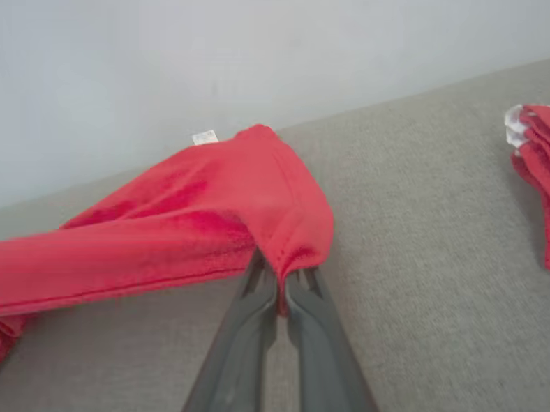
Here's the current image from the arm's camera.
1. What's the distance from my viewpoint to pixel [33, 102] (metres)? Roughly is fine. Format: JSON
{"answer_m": 0.52}
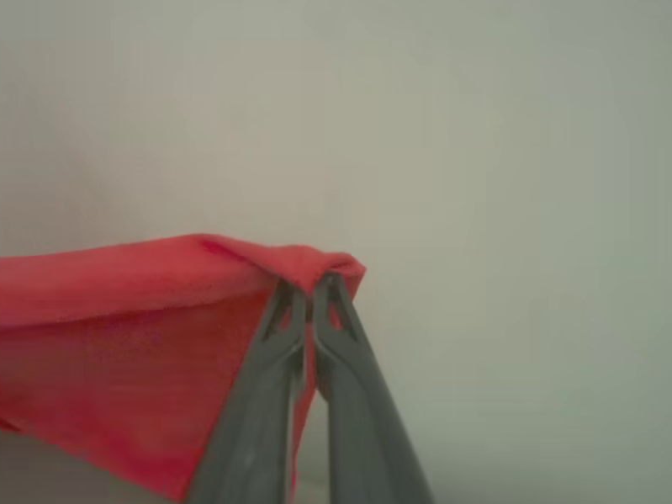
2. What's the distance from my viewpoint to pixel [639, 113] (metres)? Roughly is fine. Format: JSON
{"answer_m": 0.25}
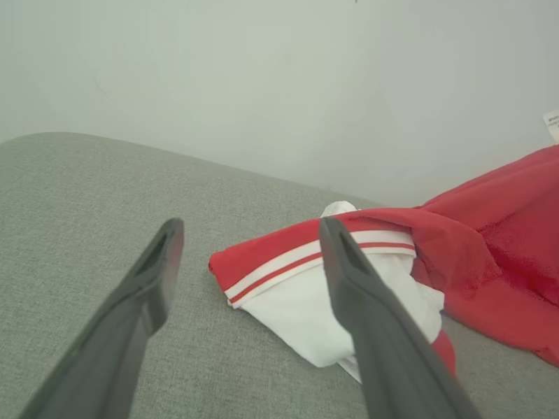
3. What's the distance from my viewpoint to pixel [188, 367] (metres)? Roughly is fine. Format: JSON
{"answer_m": 0.20}
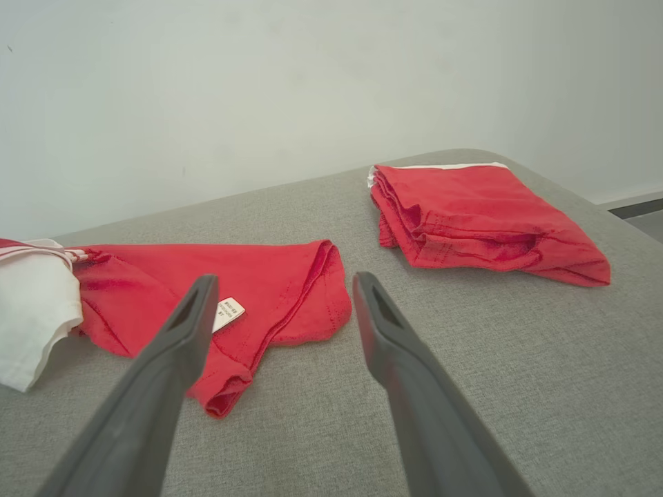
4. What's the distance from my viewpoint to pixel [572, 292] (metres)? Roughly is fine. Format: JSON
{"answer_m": 0.26}
